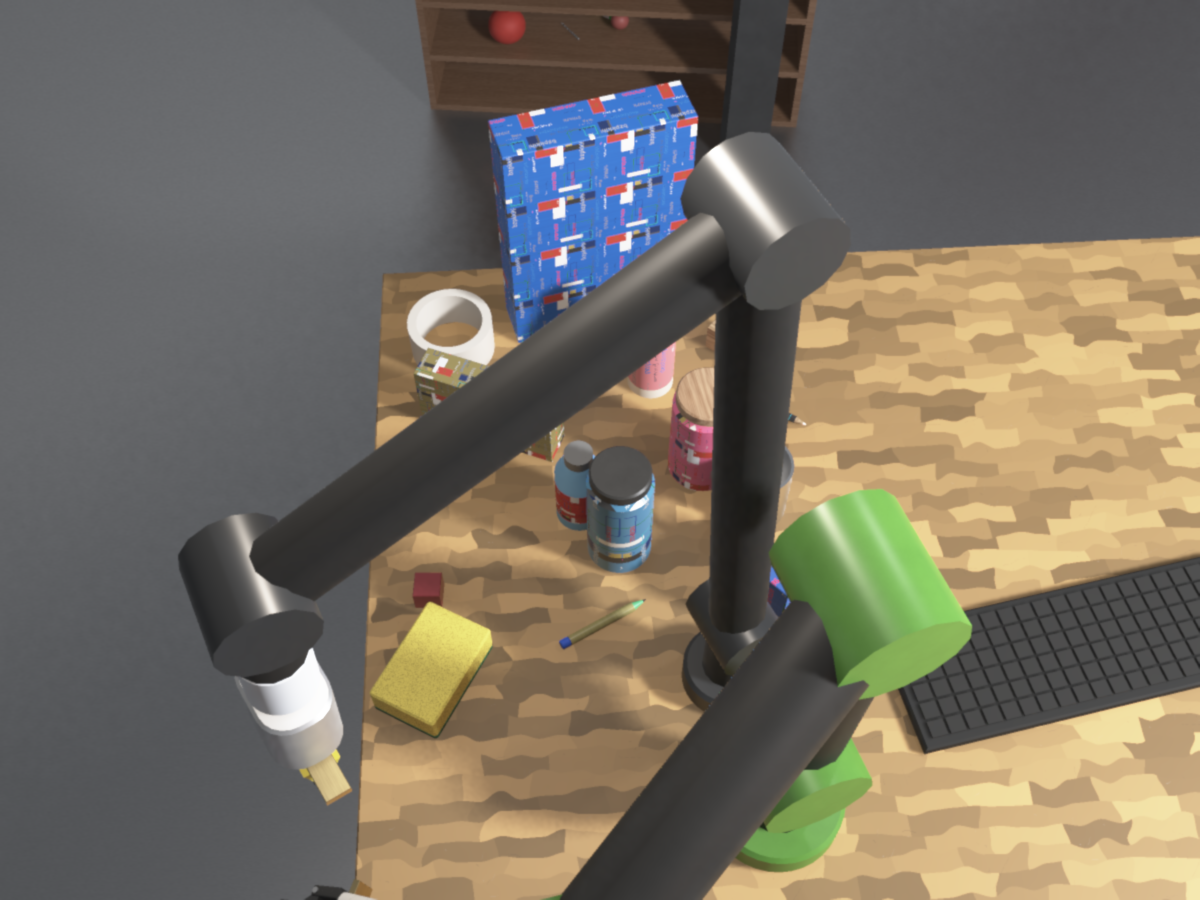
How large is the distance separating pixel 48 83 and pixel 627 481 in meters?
2.321

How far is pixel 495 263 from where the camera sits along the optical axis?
263.0cm

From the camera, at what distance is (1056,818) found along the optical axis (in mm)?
1194

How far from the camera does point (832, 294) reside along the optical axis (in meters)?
1.549

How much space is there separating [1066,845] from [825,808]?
0.910 feet

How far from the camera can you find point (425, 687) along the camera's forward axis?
1.228 meters

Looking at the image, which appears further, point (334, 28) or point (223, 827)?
point (334, 28)

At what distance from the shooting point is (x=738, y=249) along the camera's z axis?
2.234 ft

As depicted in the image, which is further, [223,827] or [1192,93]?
[1192,93]

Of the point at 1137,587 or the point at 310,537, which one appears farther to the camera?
the point at 1137,587

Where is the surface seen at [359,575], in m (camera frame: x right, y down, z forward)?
(-0.420, 0.219, 2.229)

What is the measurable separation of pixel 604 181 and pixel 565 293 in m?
0.169

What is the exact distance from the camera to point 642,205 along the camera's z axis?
4.524 feet

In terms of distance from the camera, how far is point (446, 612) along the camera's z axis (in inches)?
50.10

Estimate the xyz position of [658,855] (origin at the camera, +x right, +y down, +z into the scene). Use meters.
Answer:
(0.037, 0.259, 0.815)

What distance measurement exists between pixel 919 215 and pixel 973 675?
1.646 m

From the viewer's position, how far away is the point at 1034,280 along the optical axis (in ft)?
5.122
